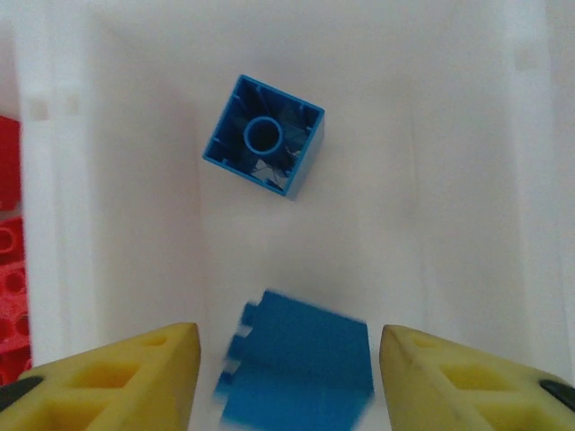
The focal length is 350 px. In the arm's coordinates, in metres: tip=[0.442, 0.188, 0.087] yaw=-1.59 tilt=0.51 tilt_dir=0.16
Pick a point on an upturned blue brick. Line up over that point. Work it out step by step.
Upturned blue brick: at (262, 135)
Spot straight below the gripper: (304, 295)
Gap right in the picture ~ -0.013 m
Gap up in the picture ~ 0.065 m
Picture right, in the arm's axes = (cos(yaw), sin(yaw)) = (cos(-1.59), sin(-1.59)) = (-0.019, -1.000)
Picture up, in the arm's axes = (-sin(yaw), cos(yaw)) = (1.000, -0.019)
Move = gap right * picture right + gap up * picture up = -0.013 * (-0.019, -1.000) + 0.065 * (1.000, -0.019) = (0.065, 0.012) m
Goal = tip + move = (0.442, 0.188) + (0.065, 0.012) = (0.507, 0.200) m
Distance to move = sqrt(0.065**2 + 0.012**2) = 0.066 m
Already lined up (within 0.02 m)? 0.066 >= 0.02, so no
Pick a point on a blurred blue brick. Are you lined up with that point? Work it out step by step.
Blurred blue brick: at (302, 368)
Spot straight below the gripper: (304, 295)
Gap right in the picture ~ 0.003 m
Gap up in the picture ~ -0.010 m
Picture right, in the arm's axes = (cos(yaw), sin(yaw)) = (cos(-1.59), sin(-1.59)) = (-0.019, -1.000)
Picture up, in the arm's axes = (-sin(yaw), cos(yaw)) = (1.000, -0.019)
Move = gap right * picture right + gap up * picture up = 0.003 * (-0.019, -1.000) + (-0.010) * (1.000, -0.019) = (-0.010, -0.003) m
Goal = tip + move = (0.442, 0.188) + (-0.010, -0.003) = (0.432, 0.185) m
Distance to move = sqrt((-0.010)**2 + (-0.003)**2) = 0.010 m
Lined up (within 0.02 m)? 0.010 < 0.02, so yes
